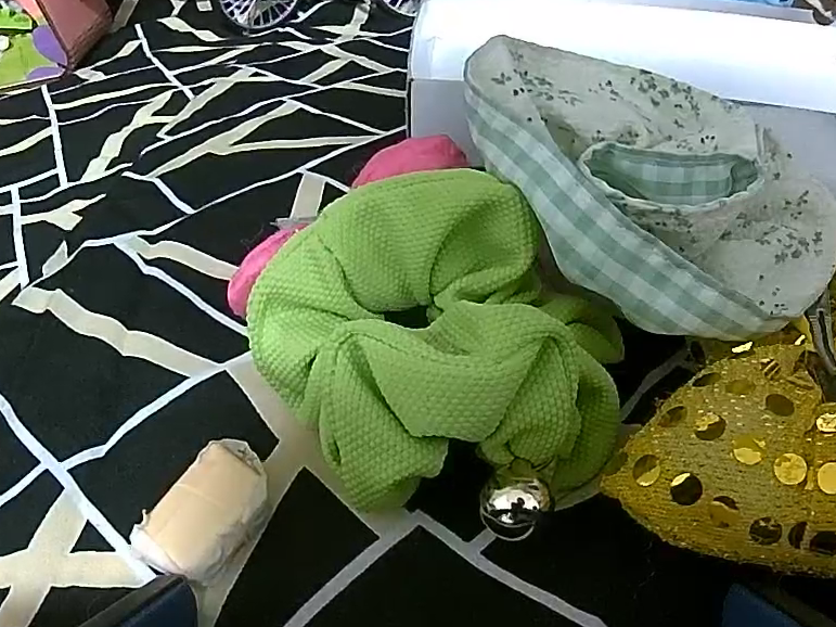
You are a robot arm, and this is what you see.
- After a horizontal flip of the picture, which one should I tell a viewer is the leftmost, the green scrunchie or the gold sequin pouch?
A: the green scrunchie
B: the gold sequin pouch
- B
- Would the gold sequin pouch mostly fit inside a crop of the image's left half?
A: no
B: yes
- A
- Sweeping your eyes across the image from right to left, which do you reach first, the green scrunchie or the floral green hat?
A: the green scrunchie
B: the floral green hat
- B
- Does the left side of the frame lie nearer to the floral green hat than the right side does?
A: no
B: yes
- A
